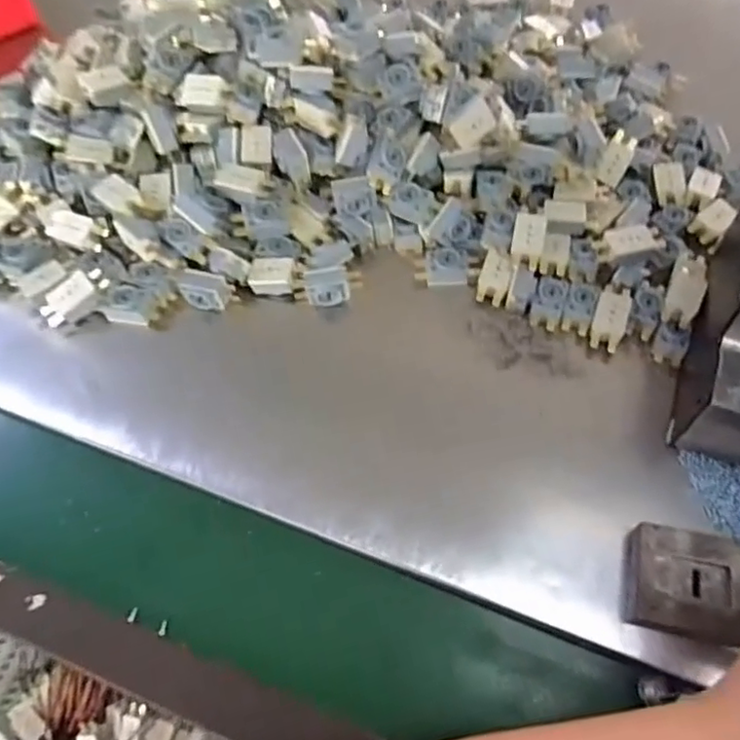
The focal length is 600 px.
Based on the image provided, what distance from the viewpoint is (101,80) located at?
23.63 inches

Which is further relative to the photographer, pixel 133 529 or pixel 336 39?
pixel 336 39

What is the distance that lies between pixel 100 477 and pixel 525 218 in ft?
1.354

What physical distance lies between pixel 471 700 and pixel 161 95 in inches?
23.22

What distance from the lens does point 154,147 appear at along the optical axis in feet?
1.962

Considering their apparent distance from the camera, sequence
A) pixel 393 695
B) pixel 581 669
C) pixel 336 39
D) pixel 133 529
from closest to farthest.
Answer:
pixel 581 669 → pixel 393 695 → pixel 133 529 → pixel 336 39

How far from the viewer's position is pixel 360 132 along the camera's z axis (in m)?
0.553

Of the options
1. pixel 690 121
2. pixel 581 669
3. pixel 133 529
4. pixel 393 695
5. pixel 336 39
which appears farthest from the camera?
pixel 690 121

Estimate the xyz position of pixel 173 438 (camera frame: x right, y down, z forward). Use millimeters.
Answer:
(-290, 105, 943)

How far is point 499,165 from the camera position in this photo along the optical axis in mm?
570

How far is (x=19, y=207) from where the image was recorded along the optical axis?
61.2 centimetres

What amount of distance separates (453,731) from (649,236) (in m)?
0.422

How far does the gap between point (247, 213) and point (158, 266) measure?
0.300ft

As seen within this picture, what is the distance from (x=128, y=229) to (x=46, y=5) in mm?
1032

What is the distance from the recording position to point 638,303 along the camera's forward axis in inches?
19.82

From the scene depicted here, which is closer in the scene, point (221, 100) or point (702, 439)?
point (702, 439)

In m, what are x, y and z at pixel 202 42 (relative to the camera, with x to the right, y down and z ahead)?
(-0.157, -0.314, 0.601)

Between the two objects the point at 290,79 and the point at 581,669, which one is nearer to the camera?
the point at 581,669

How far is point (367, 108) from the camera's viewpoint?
1.870ft

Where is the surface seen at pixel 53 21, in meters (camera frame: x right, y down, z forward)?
(-0.624, -0.695, 1.284)

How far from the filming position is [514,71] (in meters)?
0.594

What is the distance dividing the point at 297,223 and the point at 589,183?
0.279 metres

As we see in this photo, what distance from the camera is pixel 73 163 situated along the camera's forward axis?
0.592 m
